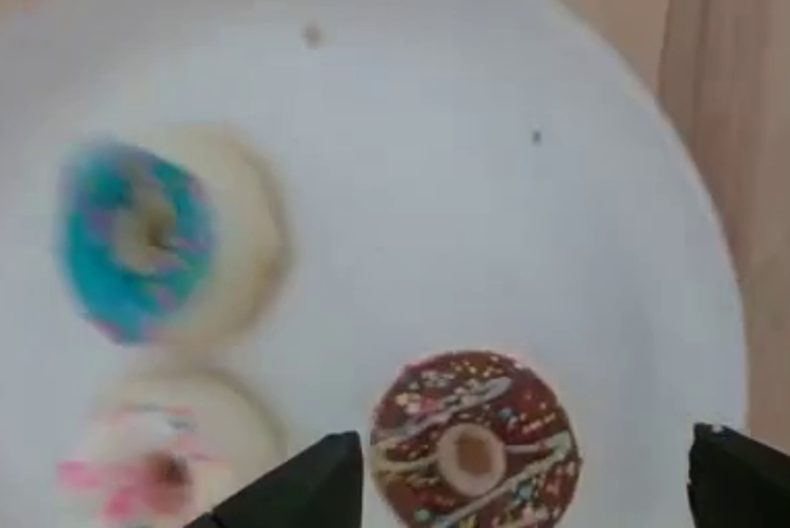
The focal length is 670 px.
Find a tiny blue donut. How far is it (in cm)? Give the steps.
Location: (137, 216)
Endpoints: (66, 171), (194, 298)
Apparent span = sqrt((194 - 66)**2 + (298 - 171)**2) = 180 px
True span ~ 4.1 cm
Distance from the camera = focal length * true span / apparent span = 670 * 4.1 / 180 = 15.3 cm
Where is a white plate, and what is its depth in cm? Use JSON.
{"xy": [487, 239], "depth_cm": 14.5}
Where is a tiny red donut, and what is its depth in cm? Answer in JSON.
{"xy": [474, 442], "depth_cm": 14.4}
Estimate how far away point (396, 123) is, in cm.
14.4
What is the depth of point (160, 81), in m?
0.14
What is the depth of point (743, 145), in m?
0.15
